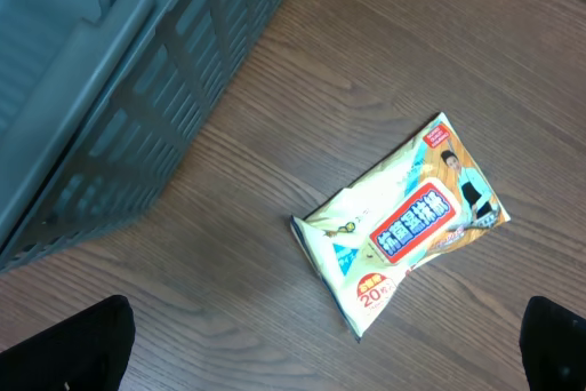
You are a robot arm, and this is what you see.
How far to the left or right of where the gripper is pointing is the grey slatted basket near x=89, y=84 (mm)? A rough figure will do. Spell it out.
left eighty-two millimetres
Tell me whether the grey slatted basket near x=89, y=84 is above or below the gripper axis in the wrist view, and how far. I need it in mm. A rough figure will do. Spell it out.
up forty-seven millimetres
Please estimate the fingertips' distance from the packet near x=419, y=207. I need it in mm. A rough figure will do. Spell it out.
two hundred ninety millimetres
